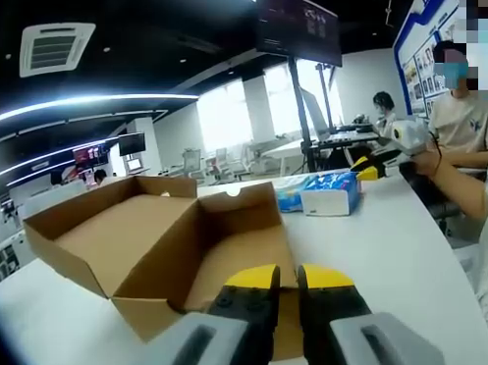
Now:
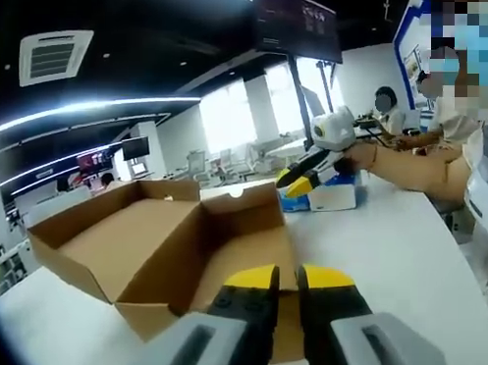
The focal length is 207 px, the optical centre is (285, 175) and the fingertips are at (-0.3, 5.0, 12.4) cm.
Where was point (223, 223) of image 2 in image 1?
[219, 221]
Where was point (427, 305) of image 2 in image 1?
[423, 306]
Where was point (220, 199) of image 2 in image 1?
[217, 197]
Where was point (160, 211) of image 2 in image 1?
[157, 207]
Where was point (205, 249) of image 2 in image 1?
[201, 246]
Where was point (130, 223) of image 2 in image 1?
[126, 218]
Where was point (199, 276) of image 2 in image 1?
[195, 272]
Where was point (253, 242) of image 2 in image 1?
[250, 241]
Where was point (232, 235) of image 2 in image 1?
[227, 234]
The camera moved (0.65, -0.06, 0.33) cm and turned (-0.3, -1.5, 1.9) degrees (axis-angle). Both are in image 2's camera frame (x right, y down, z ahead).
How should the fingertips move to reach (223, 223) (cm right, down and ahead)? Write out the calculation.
In image 1: (219, 221)
Lens distortion: small
Without the rotation = (219, 221) rotated by (0.3, 1.5, -1.9) degrees = (227, 222)
Shift in x = 227 - 223 = 4 px, too small to triangulate
Estimated depth ≈ 36.0 cm
Right of the camera ≈ -11.3 cm
Down from the camera ≈ 8.7 cm
From the fingertips = (right, down, depth) - fingertips = (-11.3, 8.7, 36.0) - (-0.3, 5.0, 12.4) = (-11.0, 3.7, 23.6) cm
Would the fingertips close on that exact spot? no
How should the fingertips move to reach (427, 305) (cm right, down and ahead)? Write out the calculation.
In image 1: (423, 306)
Lens distortion: too large to triangulate
Estimated depth ≈ 13.1 cm
Right of the camera ≈ 13.5 cm
Down from the camera ≈ 12.3 cm
From the fingertips = (right, down, depth) - fingertips = (13.5, 12.3, 13.1) - (-0.3, 5.0, 12.4) = (13.8, 7.3, 0.7) cm
Would the fingertips close on that exact spot? no
